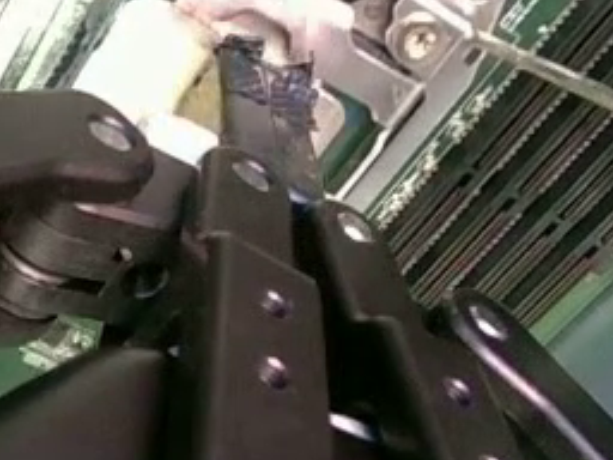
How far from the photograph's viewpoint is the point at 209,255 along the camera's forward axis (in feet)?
0.322

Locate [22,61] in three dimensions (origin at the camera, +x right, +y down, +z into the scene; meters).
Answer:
(-0.049, -0.029, 0.158)

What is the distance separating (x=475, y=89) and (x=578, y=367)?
6.3 centimetres

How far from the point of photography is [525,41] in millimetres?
167

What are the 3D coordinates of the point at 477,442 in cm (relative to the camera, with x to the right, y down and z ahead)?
(1.5, 1.9, 9.2)

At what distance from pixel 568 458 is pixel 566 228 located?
8.2cm

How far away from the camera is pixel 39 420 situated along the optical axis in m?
0.073

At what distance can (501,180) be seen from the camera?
181 mm

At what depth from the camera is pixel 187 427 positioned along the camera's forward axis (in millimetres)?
74

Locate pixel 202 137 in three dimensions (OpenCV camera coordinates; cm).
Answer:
(-1.5, -1.3, 13.8)

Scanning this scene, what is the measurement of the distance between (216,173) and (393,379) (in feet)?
0.118

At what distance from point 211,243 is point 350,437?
2.4 cm

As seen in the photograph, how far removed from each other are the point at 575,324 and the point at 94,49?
112mm

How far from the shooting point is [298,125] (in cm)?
14.9

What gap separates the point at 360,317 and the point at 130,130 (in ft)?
0.120

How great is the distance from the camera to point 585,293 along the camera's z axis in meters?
0.197

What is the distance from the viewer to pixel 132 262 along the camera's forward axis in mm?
112

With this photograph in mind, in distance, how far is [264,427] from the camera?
0.251 feet
